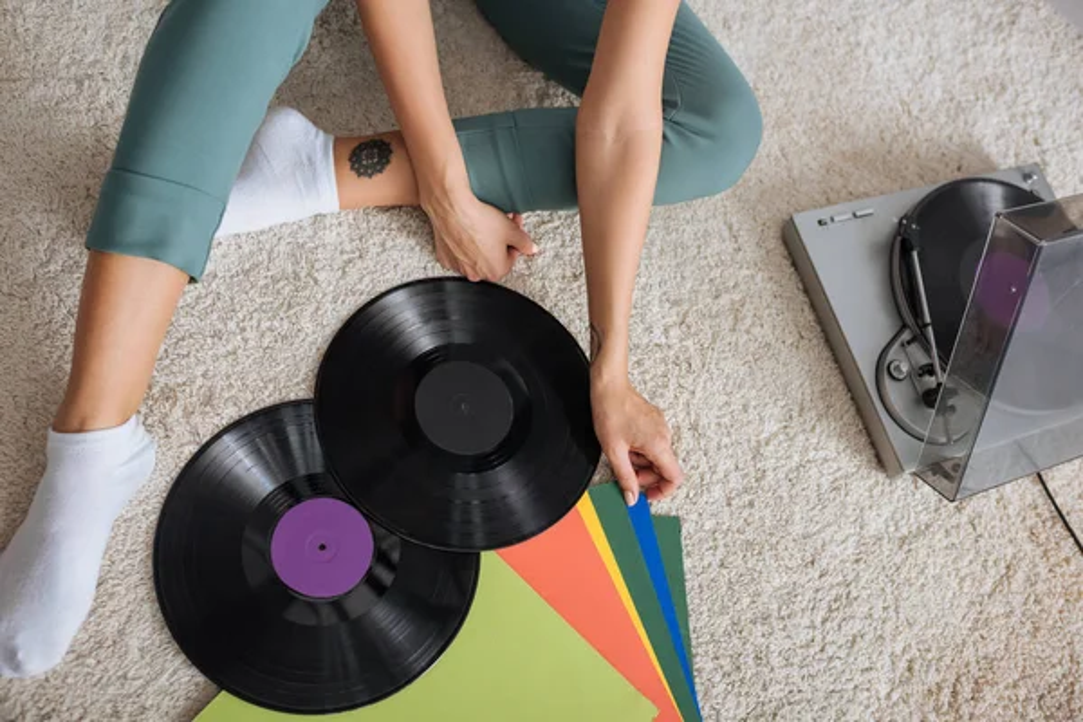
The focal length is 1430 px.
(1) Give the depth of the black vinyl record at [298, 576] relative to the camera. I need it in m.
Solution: 1.35m
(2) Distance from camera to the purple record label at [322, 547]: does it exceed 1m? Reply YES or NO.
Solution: YES
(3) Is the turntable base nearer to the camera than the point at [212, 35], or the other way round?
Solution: the point at [212, 35]
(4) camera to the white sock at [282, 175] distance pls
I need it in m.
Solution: 1.43m
